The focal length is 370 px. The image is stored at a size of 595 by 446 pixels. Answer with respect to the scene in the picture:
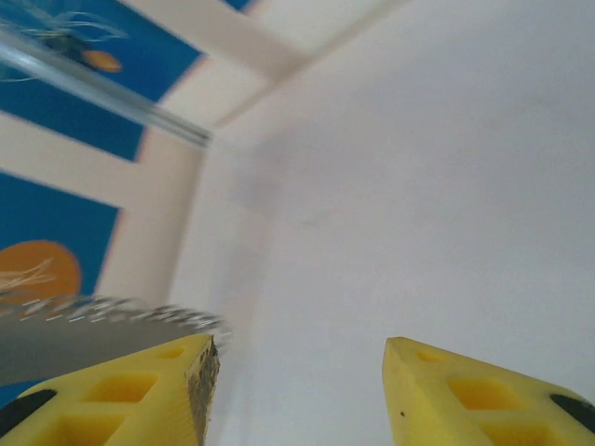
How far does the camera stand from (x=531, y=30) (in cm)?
31.9

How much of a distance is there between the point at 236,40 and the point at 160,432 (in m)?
0.65

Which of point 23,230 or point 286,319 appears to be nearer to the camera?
point 286,319

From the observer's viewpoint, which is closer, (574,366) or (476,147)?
(574,366)

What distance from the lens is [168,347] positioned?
82mm

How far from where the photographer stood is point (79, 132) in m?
0.76

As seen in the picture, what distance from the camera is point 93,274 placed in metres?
0.74

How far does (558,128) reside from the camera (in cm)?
27.7

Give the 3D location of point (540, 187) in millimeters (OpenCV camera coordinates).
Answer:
(183, -27, 273)

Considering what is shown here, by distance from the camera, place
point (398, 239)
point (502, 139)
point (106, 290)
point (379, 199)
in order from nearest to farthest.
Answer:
1. point (502, 139)
2. point (398, 239)
3. point (379, 199)
4. point (106, 290)

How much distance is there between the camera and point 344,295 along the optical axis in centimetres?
39.0

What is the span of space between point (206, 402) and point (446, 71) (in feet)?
1.29

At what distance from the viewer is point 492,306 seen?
0.897 feet

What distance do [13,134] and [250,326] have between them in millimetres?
600

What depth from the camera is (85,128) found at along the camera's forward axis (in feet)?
2.53

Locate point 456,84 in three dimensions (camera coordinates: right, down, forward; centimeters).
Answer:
(15.9, -13.8, 36.3)

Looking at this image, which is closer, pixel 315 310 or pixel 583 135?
pixel 583 135

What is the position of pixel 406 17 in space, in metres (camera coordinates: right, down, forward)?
(0.136, -0.258, 0.455)

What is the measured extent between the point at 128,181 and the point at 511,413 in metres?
0.87

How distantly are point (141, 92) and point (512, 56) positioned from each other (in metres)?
0.73

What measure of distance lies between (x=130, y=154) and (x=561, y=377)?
847 millimetres

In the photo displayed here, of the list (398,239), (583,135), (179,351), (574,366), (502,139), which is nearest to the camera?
(179,351)

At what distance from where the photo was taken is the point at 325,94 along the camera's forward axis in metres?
0.54
